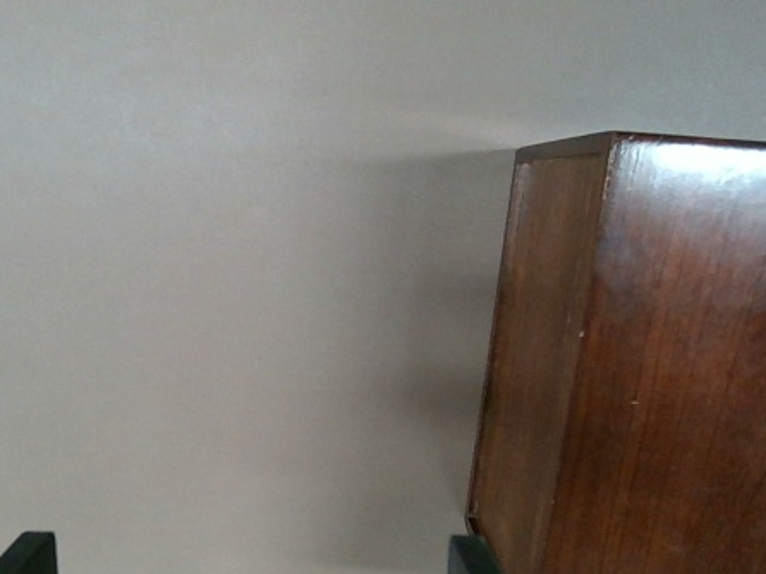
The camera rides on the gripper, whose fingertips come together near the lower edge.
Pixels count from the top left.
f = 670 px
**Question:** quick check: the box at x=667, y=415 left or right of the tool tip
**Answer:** From what I can see, right.

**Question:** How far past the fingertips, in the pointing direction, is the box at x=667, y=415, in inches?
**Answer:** 8.7in ahead.

